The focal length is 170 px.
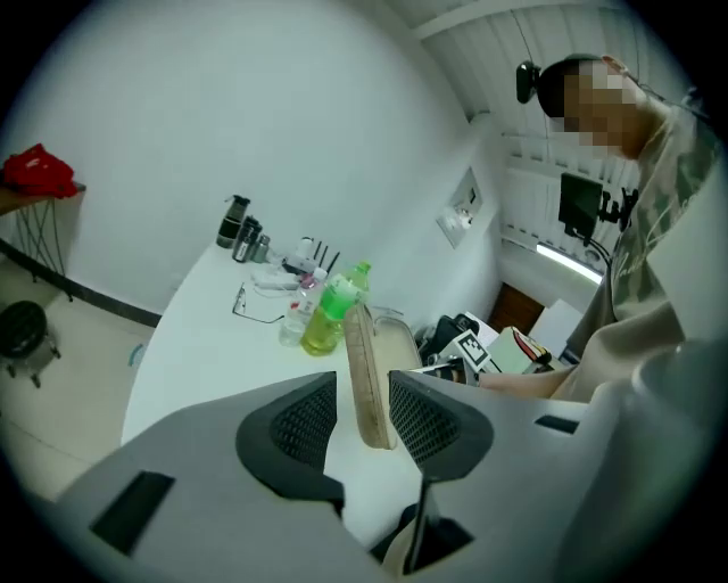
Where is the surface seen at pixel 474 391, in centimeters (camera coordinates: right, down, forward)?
(5.6, 5.0, 7.0)

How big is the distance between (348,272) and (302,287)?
0.405 feet

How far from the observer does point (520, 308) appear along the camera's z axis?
12.824ft

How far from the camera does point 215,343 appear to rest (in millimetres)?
302

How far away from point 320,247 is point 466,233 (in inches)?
55.54

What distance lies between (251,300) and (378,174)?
3.463ft

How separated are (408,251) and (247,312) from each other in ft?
3.613

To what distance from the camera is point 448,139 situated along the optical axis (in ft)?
3.577

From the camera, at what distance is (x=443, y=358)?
0.278 m

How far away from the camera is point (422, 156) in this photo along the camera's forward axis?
42.50 inches

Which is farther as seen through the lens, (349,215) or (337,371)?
(349,215)

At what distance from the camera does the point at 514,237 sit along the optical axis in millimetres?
2442

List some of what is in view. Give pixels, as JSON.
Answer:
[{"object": "case", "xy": [366, 370]}]

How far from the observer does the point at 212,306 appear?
37.4cm

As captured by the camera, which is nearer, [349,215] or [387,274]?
[349,215]

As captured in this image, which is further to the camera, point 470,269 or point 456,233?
point 470,269

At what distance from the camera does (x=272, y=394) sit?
0.072m

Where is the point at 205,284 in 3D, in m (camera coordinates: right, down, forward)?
(-0.484, -0.019, 0.418)
